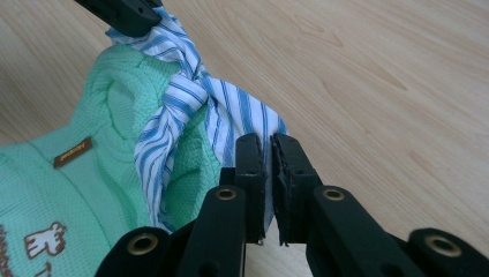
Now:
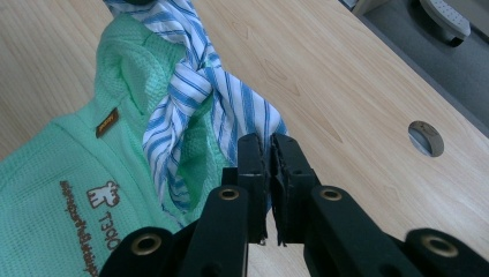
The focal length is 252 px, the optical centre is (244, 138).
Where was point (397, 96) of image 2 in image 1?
[468, 26]
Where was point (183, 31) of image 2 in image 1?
moved
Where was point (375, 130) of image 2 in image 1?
[447, 70]
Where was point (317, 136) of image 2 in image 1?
[374, 87]
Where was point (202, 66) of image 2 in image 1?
moved
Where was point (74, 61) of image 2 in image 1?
[92, 50]
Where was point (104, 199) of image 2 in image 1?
moved
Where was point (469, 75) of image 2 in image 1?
out of view
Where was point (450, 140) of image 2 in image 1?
out of view
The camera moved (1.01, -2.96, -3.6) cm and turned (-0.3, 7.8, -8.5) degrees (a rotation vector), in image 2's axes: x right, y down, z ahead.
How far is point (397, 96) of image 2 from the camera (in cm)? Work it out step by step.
Same point in image 1: (468, 26)
Lens distortion: small
With the camera's turn undone = (468, 26) rotated by (0.3, -7.8, 8.5) degrees = (425, 65)
Disparity in y = 65 - 96 = -31 px
Pixels from centre = 65 - 138 = -73 px
Depth = (focal length · move down - pixels from centre · move ahead) / disparity = (252 · (-2.96) - (-73) · (-3.6)) / (-31) = (-745.92 - 262.8) / (-31) = -1008.72 / (-31) = 32.5 cm
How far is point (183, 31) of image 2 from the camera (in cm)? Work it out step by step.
Same point in image 1: it moved, so can't triangulate
Depth ≈ 10.3 cm
